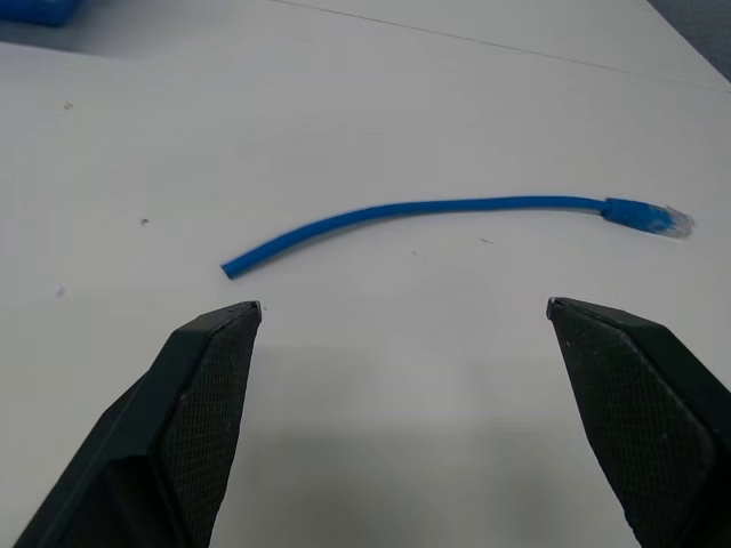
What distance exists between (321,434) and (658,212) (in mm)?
199

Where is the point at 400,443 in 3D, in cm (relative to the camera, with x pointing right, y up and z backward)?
(1.1, -4.4, -11.7)

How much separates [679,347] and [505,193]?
0.144 m

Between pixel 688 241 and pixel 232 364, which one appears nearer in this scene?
pixel 232 364

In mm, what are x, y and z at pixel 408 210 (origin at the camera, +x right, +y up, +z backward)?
(20, 25, -181)

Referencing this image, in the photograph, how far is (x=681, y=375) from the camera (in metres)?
0.066

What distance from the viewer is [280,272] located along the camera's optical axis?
0.155 metres

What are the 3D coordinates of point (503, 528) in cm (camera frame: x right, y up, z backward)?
(3.4, -5.9, -10.4)

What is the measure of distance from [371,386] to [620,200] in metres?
0.162

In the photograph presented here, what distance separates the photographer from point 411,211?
0.182 metres

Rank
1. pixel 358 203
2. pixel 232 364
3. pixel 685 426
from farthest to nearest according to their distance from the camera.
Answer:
pixel 358 203 → pixel 232 364 → pixel 685 426

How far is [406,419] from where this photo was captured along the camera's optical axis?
0.397ft

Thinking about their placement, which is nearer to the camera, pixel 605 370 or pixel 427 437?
pixel 605 370

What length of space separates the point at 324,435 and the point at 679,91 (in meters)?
0.378

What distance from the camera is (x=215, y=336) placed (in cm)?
7.6

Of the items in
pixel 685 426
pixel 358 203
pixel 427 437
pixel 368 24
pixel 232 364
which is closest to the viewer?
pixel 685 426

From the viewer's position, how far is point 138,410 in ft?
0.201

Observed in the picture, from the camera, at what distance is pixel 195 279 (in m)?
0.147

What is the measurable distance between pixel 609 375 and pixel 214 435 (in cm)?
6.8

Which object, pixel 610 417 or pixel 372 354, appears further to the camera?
pixel 372 354

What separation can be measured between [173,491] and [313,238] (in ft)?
0.379

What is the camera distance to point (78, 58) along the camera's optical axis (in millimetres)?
202

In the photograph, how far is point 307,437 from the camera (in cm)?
10.6
